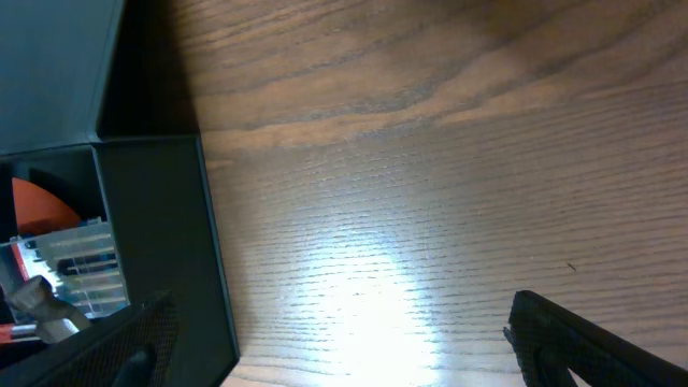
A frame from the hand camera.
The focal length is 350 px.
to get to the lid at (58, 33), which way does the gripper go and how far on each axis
left by 168mm, up by 71mm and forward by 152mm

